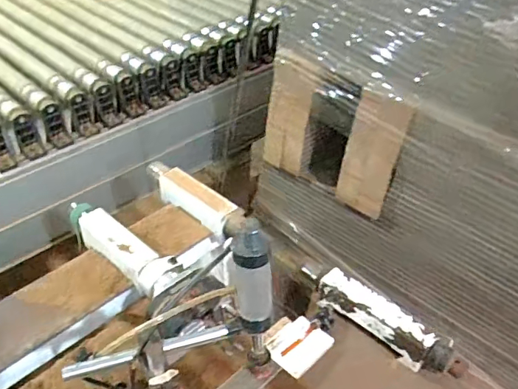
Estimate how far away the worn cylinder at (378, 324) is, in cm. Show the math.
Endpoints: (319, 280), (450, 365)
Actual span ~ 25.5 cm
Span in pixels = sqrt((450 - 319)**2 + (365 - 280)**2) = 156 px
Focal length ~ 500 px
Depth = focal length * actual span / span in pixels = 500 * 25.5 / 156 = 81.7 cm
